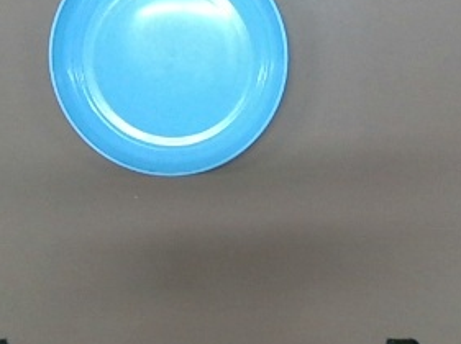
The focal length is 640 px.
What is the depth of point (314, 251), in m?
0.57
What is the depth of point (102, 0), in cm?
53.5
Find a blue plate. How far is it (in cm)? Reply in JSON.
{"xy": [169, 53], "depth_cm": 54.4}
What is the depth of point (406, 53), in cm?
55.0
